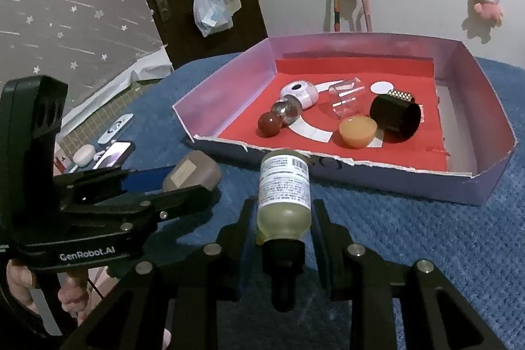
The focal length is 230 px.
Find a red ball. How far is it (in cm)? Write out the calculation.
Location: (270, 122)
Opposite edges: (262, 114), (277, 134)
Size in the image = √((277 - 262)² + (134 - 114)²) = 25 px
Physical size ≈ 2.8 cm
Depth = focal length × physical size / size in the image = 230 × 2.8 / 25 = 25.8 cm
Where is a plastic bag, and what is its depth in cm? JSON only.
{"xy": [211, 15], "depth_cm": 96.2}
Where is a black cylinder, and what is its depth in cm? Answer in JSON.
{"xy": [399, 116], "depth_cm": 19.2}
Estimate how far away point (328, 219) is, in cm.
9.9
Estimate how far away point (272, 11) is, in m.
1.389
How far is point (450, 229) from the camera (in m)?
0.132
